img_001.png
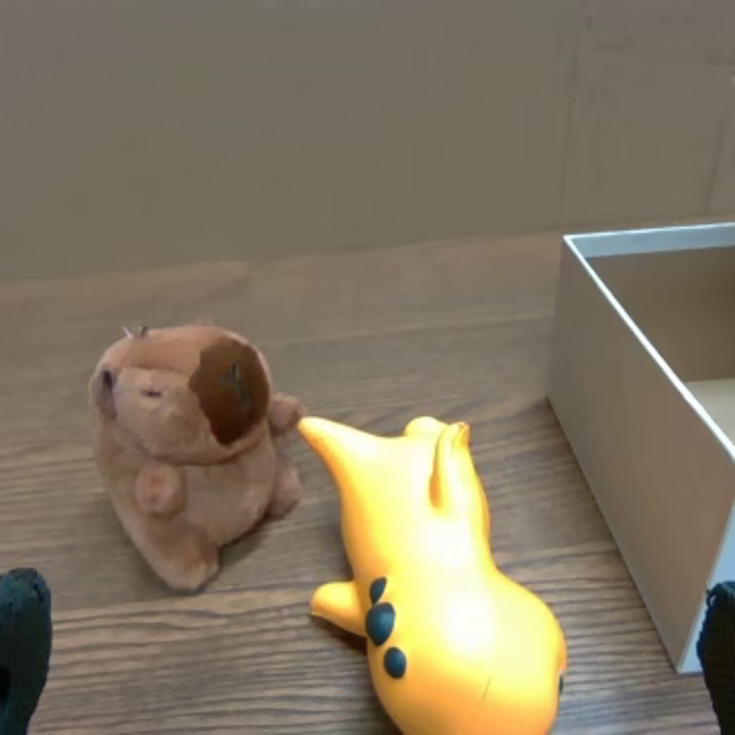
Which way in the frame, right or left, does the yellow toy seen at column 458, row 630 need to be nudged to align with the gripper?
Left.
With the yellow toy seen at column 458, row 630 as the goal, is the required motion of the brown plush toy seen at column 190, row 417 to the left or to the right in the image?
Right.
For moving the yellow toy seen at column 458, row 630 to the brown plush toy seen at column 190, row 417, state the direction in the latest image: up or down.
Up.
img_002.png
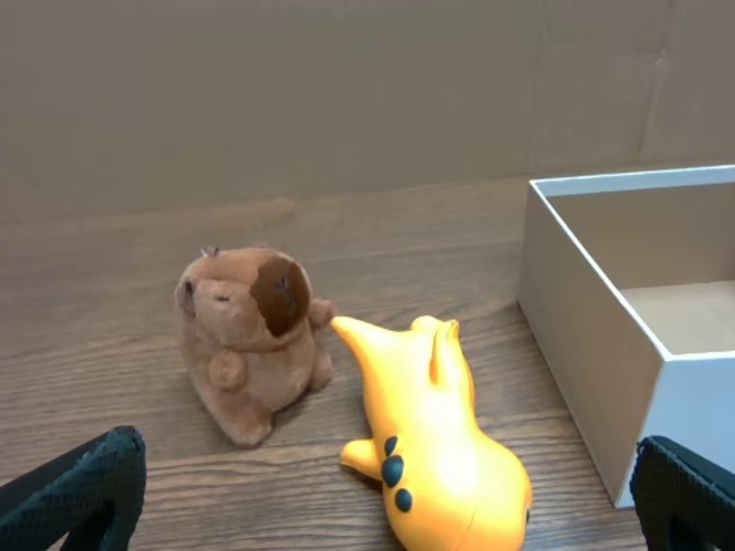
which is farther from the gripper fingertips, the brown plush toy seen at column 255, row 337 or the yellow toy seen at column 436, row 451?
The brown plush toy.
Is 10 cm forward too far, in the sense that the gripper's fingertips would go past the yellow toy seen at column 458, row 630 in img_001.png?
Yes.
